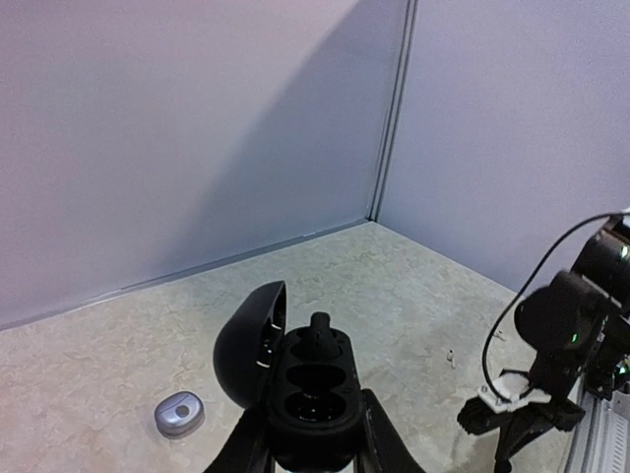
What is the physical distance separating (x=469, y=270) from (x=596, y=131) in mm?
487

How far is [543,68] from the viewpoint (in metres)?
0.618

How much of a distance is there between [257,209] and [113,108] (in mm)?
387

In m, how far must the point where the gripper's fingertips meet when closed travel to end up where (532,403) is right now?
0.300

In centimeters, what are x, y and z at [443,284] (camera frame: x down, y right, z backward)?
(12.1, 30.4, -73.1)

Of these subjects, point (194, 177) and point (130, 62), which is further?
point (194, 177)

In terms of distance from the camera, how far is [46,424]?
277 mm

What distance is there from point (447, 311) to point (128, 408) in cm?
59.1

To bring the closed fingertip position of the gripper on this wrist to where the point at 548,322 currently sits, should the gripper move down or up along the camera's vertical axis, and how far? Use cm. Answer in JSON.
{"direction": "down", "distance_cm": 2.4}

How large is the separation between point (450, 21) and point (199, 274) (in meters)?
0.918

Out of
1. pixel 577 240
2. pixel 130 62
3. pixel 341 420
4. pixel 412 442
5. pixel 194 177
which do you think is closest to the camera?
pixel 341 420

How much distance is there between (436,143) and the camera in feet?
2.924

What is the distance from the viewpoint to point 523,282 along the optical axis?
30.41 inches

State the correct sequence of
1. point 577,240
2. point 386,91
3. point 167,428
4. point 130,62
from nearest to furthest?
point 167,428 → point 130,62 → point 577,240 → point 386,91

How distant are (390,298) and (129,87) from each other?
0.617 metres

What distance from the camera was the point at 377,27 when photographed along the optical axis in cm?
77.4

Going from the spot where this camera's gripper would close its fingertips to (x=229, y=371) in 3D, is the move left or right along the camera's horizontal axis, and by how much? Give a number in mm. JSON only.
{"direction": "left", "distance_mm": 19}

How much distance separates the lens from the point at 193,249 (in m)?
0.663

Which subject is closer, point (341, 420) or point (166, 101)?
point (341, 420)

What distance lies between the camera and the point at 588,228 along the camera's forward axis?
62.3cm

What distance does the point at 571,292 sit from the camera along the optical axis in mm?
216

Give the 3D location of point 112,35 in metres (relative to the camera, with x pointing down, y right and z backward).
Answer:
(-0.297, -0.303, -0.387)

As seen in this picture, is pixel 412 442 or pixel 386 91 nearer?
pixel 412 442

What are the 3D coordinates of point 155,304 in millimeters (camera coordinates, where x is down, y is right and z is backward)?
(127, -274, -532)

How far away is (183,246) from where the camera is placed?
2.109 feet

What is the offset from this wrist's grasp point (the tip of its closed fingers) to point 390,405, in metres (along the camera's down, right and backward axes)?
(0.188, 0.108, -0.321)

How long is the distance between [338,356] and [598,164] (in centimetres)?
84.8
